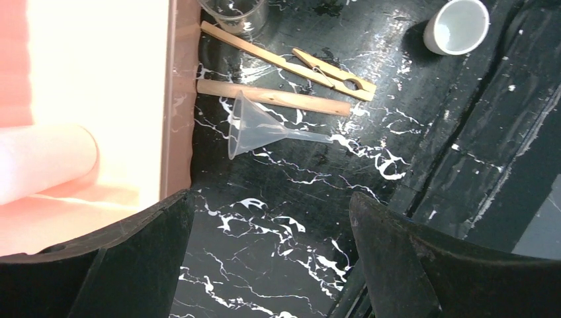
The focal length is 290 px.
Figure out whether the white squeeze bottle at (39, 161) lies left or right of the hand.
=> Left.
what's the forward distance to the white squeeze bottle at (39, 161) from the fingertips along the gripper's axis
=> Approx. 6.9 centimeters.
